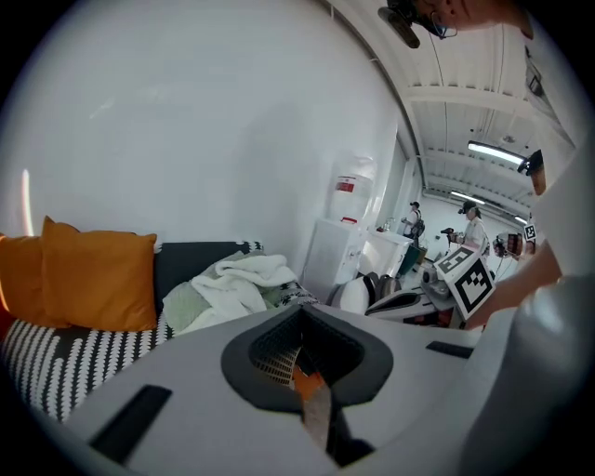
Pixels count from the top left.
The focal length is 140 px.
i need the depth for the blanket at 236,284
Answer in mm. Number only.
451

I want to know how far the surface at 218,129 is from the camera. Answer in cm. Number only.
46.8

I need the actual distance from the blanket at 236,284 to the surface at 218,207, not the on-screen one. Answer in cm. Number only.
36.5

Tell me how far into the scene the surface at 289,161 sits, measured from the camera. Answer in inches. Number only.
28.9

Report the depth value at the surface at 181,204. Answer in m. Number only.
0.483

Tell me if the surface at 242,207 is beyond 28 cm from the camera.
yes

